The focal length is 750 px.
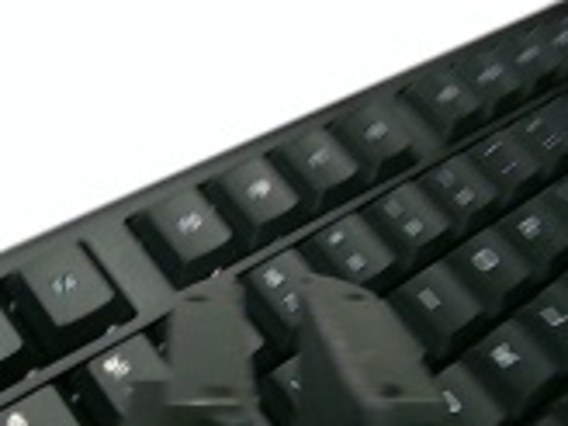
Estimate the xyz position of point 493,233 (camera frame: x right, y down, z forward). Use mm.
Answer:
(47, 5, 178)

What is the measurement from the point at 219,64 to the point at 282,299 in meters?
0.094

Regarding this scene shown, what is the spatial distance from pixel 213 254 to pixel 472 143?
0.083 meters

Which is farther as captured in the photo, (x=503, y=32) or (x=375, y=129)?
(x=503, y=32)

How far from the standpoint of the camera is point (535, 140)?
203 mm

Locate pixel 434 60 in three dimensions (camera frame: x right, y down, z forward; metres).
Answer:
(0.040, -0.041, 0.214)

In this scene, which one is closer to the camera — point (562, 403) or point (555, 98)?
point (562, 403)

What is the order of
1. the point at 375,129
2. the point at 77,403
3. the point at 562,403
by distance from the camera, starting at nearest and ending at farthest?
the point at 77,403 → the point at 562,403 → the point at 375,129

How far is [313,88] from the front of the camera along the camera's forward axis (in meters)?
0.223

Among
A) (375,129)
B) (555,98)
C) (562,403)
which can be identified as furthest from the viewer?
(555,98)

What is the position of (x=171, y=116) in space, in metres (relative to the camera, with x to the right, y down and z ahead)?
(-0.030, -0.025, 0.200)

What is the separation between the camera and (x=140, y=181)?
0.183 metres

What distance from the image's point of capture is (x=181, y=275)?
0.478ft

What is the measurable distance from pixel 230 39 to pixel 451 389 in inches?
4.91

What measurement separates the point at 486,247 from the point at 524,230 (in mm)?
13

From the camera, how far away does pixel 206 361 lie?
0.082m

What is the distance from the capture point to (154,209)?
15.0 cm

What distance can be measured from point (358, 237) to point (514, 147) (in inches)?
2.29

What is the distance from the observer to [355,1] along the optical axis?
10.02 inches

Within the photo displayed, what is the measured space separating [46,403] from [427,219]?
9.4 cm

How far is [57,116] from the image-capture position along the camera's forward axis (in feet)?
0.615

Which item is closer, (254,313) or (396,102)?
(254,313)

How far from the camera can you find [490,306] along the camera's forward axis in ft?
0.549
